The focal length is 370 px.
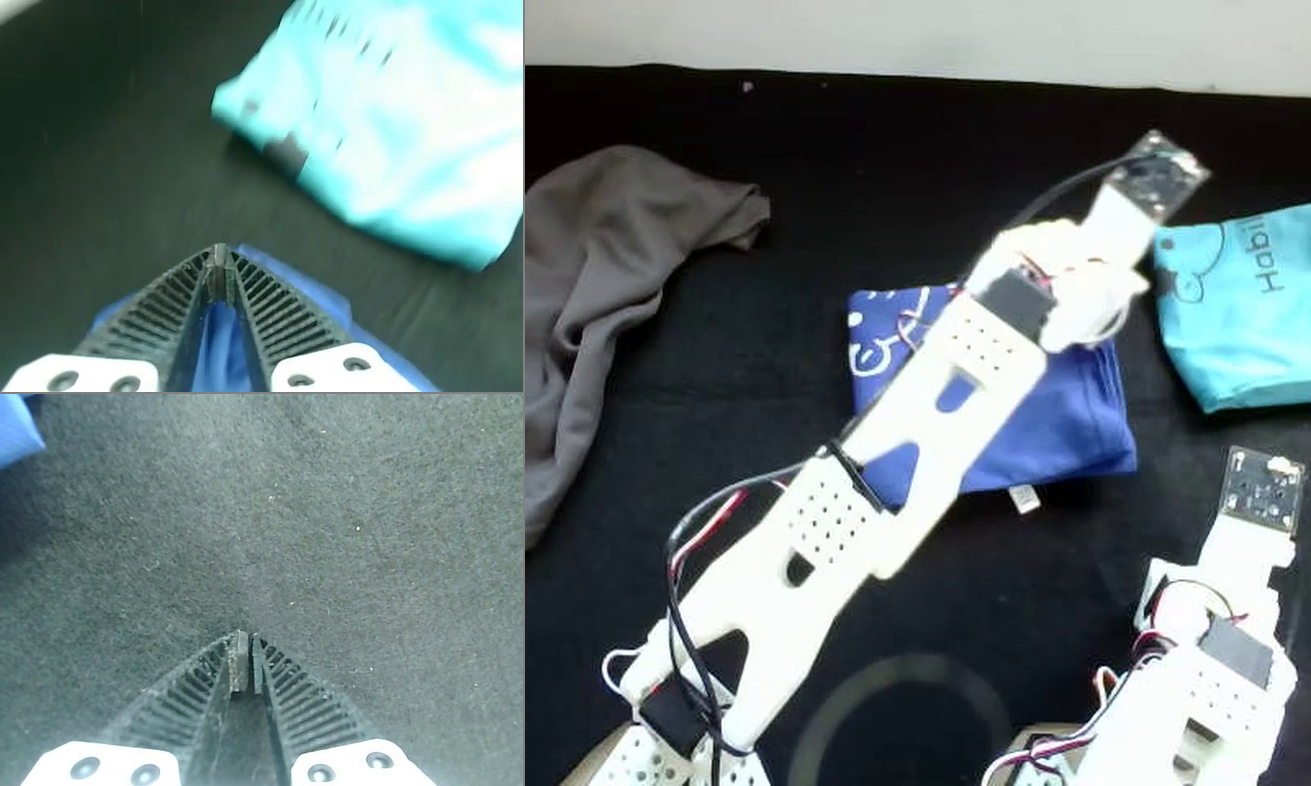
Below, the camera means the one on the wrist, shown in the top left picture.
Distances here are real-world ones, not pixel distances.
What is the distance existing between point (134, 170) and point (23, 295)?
0.341 feet

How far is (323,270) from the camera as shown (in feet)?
0.66

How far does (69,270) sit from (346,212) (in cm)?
17.4

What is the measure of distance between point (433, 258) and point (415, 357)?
0.164 ft

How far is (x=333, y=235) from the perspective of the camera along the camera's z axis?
8.24 inches

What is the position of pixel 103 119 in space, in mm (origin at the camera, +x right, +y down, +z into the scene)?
(-123, -58, 289)

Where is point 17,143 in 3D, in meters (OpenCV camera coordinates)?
(-0.195, -0.040, 0.297)

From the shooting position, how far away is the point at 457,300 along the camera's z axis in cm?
18.2

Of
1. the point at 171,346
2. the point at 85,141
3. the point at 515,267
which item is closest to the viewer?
the point at 171,346

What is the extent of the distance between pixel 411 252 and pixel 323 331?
0.417ft

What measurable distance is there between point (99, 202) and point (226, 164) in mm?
90

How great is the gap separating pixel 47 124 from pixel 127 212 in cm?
12.2

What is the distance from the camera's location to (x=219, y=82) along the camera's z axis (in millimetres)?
282

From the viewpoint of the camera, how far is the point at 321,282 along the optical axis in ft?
0.65

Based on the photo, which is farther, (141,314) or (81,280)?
(81,280)

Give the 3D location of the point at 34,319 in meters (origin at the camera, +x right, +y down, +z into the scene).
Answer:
(-0.136, 0.076, 0.222)

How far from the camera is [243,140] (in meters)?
0.25

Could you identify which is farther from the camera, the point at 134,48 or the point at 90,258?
the point at 134,48

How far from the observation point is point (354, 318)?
18.7 centimetres

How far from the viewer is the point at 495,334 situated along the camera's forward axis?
17.2cm

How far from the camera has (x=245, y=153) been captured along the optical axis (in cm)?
24.7

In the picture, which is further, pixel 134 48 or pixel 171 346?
pixel 134 48

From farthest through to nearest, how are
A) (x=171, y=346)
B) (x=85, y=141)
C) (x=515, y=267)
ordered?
1. (x=85, y=141)
2. (x=515, y=267)
3. (x=171, y=346)
